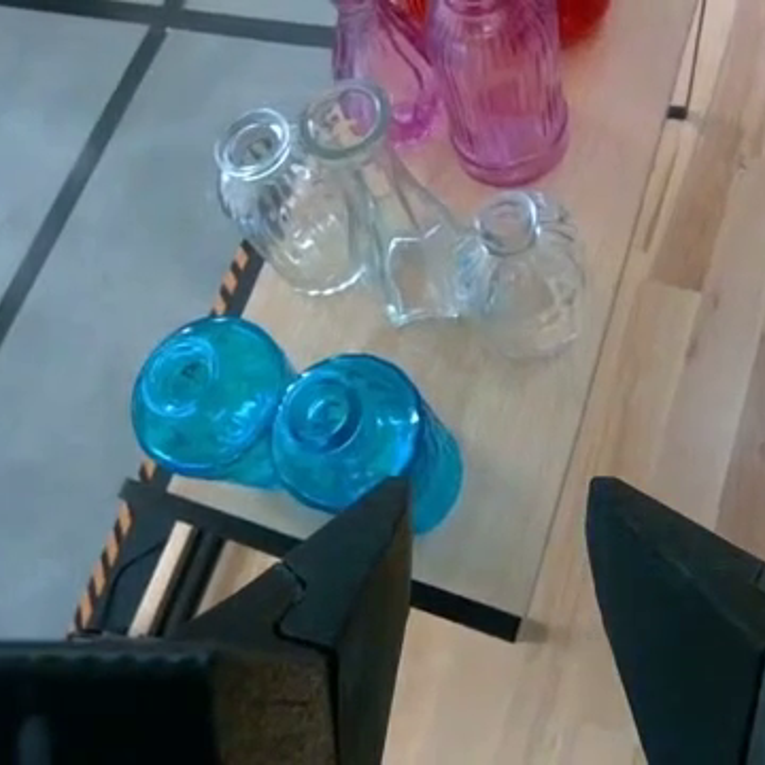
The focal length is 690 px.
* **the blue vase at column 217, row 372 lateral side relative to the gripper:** left
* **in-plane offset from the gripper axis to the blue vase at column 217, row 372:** left by 10.2 centimetres, then down by 3.2 centimetres
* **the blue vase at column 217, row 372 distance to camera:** 27.4 centimetres
